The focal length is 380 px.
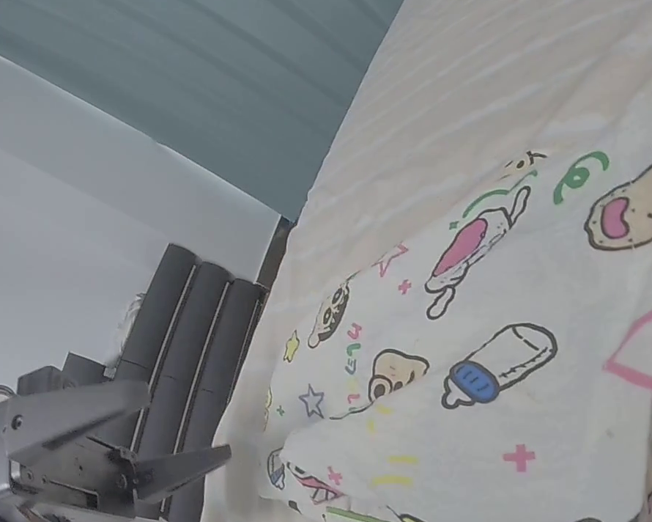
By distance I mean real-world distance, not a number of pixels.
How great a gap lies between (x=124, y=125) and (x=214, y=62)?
2.034ft

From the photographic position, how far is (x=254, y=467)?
0.302 m

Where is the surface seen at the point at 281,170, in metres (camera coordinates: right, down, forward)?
(-0.235, -0.471, 2.068)

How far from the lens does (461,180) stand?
11.42 inches

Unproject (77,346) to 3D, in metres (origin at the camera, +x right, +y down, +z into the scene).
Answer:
(-1.128, 0.308, 1.593)

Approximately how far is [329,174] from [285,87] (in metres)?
1.262

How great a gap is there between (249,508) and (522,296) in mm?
298

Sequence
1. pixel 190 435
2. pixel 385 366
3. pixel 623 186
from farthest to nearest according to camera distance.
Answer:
1. pixel 190 435
2. pixel 385 366
3. pixel 623 186

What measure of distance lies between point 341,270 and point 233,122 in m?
1.700

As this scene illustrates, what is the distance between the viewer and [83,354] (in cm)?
159.9

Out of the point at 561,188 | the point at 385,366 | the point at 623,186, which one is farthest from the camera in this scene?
the point at 385,366

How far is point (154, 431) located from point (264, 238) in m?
1.140

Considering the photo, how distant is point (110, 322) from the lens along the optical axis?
5.605ft

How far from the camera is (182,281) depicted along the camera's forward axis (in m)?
1.880

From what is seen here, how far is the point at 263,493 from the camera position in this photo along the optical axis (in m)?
0.264

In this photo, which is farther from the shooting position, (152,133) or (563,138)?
(152,133)

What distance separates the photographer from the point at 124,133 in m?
1.919

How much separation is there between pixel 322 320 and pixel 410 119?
0.319 meters

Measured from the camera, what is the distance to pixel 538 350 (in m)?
0.095

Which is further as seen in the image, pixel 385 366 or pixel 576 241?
pixel 385 366

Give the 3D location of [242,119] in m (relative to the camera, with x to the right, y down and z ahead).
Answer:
(-0.406, -0.669, 1.861)

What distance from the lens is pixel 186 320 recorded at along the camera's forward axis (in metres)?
1.809
